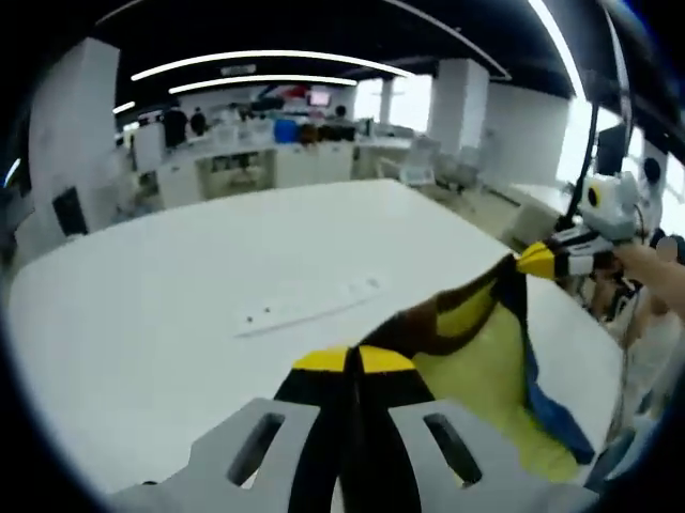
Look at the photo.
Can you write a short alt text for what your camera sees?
Two yellow-tipped grippers hold a yellow and dark cloth over a white table in an open office.
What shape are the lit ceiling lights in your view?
Long, thin strips
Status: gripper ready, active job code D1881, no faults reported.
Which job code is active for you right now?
D1881
I want to know how far the spot at (215,289) is from the camera. Tell me briefly.
About 0.37 m from the camera.
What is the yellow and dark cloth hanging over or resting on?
The white table
